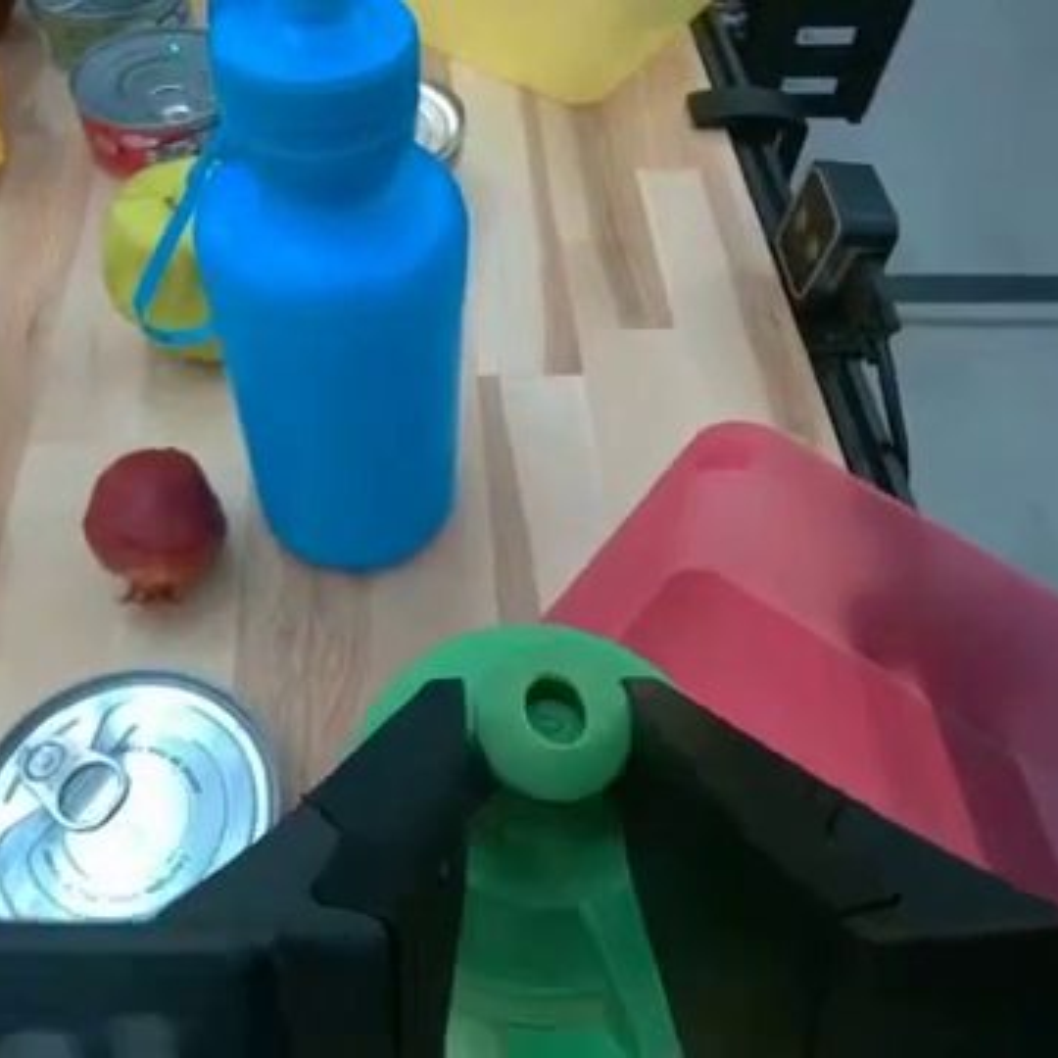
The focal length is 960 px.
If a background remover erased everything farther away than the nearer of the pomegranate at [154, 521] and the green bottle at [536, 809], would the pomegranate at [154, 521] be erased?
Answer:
yes
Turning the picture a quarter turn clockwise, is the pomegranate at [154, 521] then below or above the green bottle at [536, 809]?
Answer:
above
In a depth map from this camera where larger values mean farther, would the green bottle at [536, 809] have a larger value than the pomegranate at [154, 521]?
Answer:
no
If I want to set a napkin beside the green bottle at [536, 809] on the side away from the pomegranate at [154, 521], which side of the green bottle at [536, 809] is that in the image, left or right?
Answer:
right
